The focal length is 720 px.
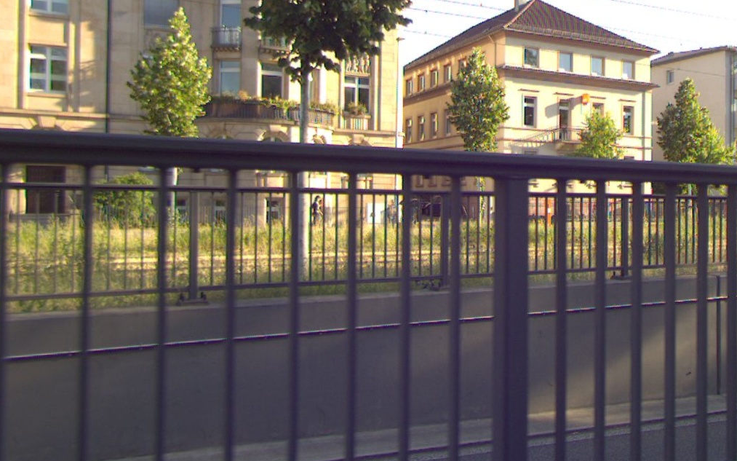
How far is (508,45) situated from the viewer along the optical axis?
4677 centimetres

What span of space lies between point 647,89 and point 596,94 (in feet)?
50.7

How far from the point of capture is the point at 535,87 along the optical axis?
156 ft

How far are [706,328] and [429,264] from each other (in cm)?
378

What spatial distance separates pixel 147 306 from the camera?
6.45 m

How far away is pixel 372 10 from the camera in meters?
8.25

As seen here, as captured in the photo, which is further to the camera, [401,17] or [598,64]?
[598,64]

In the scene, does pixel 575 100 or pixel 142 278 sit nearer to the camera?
pixel 142 278

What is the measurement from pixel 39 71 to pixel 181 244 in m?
24.7

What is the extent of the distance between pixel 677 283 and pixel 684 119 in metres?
21.9

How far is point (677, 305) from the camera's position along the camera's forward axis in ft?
28.1

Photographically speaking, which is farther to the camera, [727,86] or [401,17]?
[727,86]

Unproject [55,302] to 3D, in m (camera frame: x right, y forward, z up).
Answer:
(-2.70, 6.99, -0.60)

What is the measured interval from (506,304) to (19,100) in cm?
3608

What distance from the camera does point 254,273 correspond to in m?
7.58

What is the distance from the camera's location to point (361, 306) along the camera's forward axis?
23.2 ft

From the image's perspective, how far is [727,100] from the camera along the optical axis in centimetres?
5370

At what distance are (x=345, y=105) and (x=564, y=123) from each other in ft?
52.0

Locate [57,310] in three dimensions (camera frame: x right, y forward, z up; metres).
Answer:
(-2.42, 6.32, -0.60)

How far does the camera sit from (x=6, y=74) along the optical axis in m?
37.8

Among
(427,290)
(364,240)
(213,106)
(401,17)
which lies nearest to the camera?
(427,290)

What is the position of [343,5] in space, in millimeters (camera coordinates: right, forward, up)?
(-255, 7583, 2269)

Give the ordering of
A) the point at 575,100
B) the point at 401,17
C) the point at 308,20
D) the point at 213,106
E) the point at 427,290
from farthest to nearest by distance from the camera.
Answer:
the point at 575,100 → the point at 213,106 → the point at 401,17 → the point at 308,20 → the point at 427,290
